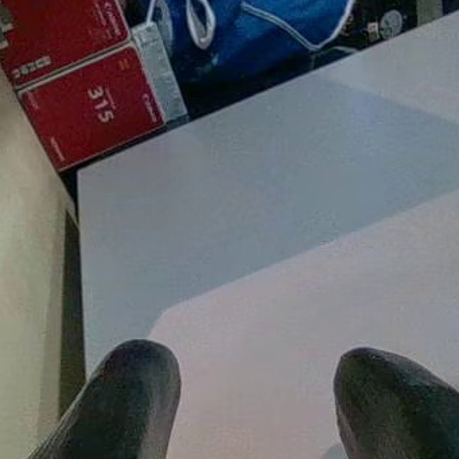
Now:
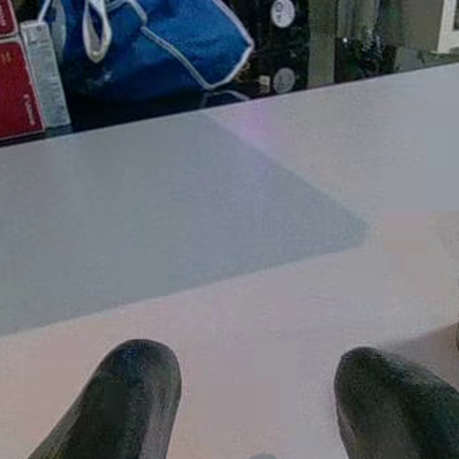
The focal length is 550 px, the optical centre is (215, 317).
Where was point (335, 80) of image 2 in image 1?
[446, 11]
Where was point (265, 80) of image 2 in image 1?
[374, 26]
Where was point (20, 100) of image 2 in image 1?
[141, 100]
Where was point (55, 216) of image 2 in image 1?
[193, 197]
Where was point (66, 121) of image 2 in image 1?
[183, 112]
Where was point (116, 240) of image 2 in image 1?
[253, 208]
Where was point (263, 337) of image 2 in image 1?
[413, 271]
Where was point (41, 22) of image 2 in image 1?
[149, 23]
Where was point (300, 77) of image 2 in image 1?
[408, 16]
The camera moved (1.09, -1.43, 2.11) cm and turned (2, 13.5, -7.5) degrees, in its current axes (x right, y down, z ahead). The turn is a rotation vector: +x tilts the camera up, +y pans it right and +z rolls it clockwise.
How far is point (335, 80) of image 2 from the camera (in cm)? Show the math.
Same point in image 1: (446, 11)
Lens distortion: small
Without the rotation = (446, 11) rotated by (-2, -13.5, 7.5) degrees = (335, 78)
Shift in y = 78 - 80 = -2 px, too small to triangulate
Estimated depth ≈ 94.2 cm
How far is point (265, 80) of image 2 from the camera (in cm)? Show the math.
Same point in image 1: (374, 26)
Lens distortion: small
Without the rotation = (374, 26) rotated by (-2, -13.5, 7.5) degrees = (272, 76)
Shift in x = 272 - 265 = 7 px, too small to triangulate
Estimated depth ≈ 81.3 cm
